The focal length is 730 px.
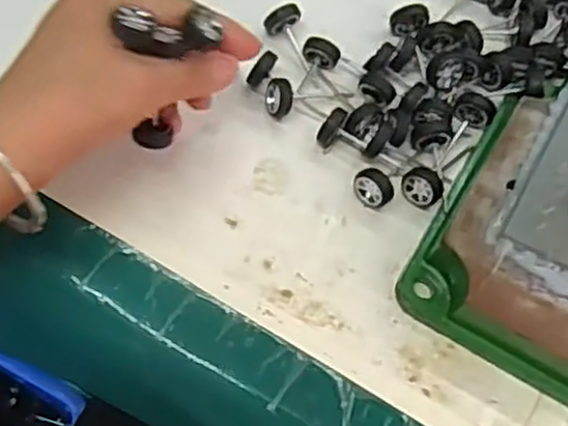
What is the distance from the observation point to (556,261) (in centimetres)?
34.2

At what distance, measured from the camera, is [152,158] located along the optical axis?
14.99 inches

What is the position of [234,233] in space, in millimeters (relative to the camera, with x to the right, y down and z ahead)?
(-26, 11, 369)

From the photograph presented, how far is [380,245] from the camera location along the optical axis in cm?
37.7

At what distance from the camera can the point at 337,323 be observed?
0.357 meters

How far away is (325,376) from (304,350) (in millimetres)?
15

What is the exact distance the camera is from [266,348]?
0.347m

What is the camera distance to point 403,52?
415 millimetres

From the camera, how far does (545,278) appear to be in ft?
1.128

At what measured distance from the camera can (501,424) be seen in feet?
1.141

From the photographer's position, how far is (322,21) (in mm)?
427

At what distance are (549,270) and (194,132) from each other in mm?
180

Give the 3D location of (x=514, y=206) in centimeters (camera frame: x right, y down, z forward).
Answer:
(10.0, -0.1, 35.6)

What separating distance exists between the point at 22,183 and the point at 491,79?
0.826 feet

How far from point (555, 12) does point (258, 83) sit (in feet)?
0.545

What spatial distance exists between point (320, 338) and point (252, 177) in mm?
91

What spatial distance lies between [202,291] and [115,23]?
131 millimetres

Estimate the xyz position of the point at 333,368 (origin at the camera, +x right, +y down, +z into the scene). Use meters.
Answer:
(0.022, 0.073, 0.347)
